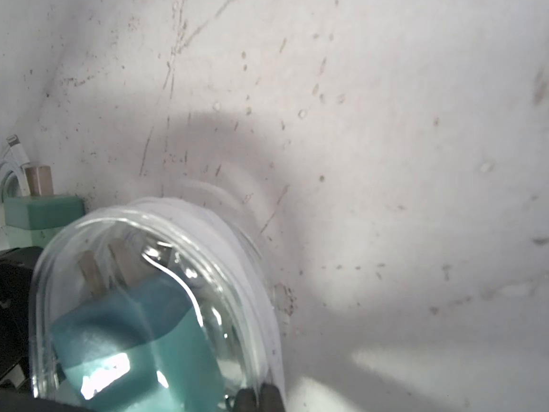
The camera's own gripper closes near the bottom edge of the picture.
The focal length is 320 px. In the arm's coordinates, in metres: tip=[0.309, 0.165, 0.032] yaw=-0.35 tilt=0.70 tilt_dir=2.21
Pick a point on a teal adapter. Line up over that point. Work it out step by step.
Teal adapter: at (144, 364)
Spot straight below the gripper: (288, 374)
Offset right in the picture ≈ -0.024 m
Offset up in the picture ≈ 0.014 m
Picture right, in the arm's axes = (cos(yaw), sin(yaw)) = (cos(-0.35), sin(-0.35)) = (0.939, -0.343)
Picture up, in the arm's axes = (-sin(yaw), cos(yaw)) = (0.343, 0.939)
Move = offset right × picture right + offset up × picture up = -0.024 × (0.939, -0.343) + 0.014 × (0.343, 0.939) = (-0.018, 0.021) m
Goal = tip + move = (0.309, 0.165) + (-0.018, 0.021) = (0.291, 0.186) m
Length of the move = √((-0.018)² + 0.021²) = 0.028 m
Lined up already (within 0.02 m)? 0.028 ≥ 0.02, so no
